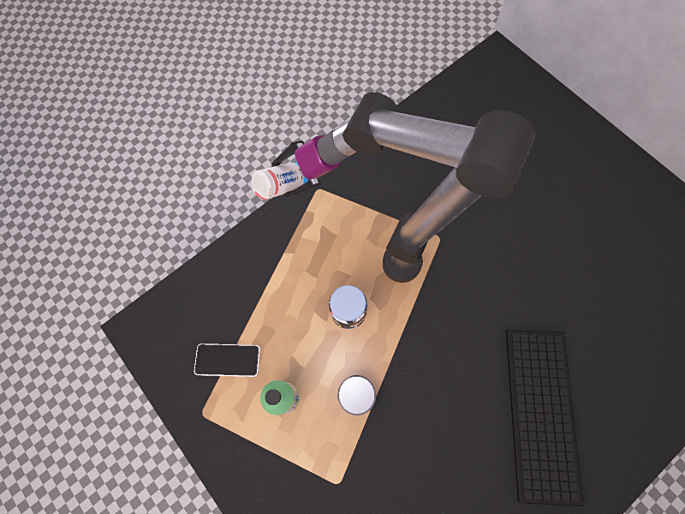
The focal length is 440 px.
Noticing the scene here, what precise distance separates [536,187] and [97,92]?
193.0cm

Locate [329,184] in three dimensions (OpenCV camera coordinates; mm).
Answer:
(-35, -192, 1179)

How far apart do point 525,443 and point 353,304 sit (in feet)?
1.55

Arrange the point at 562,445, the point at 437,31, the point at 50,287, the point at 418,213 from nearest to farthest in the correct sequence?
the point at 418,213, the point at 562,445, the point at 50,287, the point at 437,31

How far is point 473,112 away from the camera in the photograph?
4.048 ft

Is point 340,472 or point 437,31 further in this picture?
point 437,31

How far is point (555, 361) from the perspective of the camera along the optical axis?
100.3 centimetres

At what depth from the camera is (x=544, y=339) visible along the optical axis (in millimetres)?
1019

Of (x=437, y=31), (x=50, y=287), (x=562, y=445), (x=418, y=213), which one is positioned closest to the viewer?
(x=418, y=213)

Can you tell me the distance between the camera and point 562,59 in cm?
120.3

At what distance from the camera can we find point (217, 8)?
216.4 cm

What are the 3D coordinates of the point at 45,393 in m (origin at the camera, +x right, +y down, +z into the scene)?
(-1.081, 0.498, 1.621)

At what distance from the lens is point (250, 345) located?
1043 mm

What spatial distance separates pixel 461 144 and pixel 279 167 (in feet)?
1.57

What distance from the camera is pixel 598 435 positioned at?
969 millimetres

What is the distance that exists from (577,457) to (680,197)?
2.323 feet

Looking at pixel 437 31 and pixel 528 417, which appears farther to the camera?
pixel 437 31

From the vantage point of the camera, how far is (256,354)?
3.401 feet

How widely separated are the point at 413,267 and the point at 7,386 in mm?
1579

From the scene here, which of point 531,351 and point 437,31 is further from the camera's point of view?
point 437,31

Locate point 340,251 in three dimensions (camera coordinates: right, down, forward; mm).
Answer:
(-5, -14, 1118)

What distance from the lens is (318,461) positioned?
0.97m

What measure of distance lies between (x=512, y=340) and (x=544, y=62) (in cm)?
79.9
